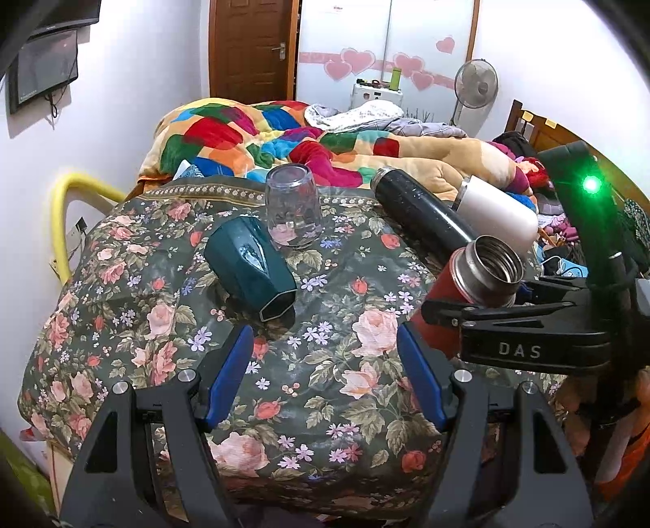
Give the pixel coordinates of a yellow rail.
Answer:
(61, 211)

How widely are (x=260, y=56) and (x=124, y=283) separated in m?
2.614

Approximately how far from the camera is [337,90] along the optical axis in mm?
1694

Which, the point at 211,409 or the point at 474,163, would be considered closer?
the point at 211,409

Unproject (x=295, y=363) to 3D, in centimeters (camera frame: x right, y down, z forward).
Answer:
(-2.6, 9.1, 20.9)

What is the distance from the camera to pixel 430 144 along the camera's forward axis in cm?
66.3

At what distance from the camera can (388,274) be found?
0.280 meters

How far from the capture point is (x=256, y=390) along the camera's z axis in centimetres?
18.7

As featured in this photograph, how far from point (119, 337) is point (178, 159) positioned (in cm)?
50.0

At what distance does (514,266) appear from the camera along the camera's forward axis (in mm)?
135

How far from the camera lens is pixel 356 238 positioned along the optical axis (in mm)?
318

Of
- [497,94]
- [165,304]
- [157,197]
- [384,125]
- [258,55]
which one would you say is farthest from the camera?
[258,55]

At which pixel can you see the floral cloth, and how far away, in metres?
[325,366], 0.207 metres

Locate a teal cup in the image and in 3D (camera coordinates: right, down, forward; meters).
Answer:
(252, 268), at (-0.062, 0.006, 0.205)

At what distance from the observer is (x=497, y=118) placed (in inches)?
51.79

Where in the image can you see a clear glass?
[293, 211]

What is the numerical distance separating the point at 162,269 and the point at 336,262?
235 millimetres

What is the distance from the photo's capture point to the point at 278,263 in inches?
8.75

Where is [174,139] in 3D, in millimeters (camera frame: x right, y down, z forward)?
(-436, -355, 562)

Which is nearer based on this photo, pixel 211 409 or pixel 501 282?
pixel 211 409

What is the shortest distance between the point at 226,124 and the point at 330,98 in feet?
4.921

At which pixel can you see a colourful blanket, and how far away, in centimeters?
(284,138), 75.2 centimeters
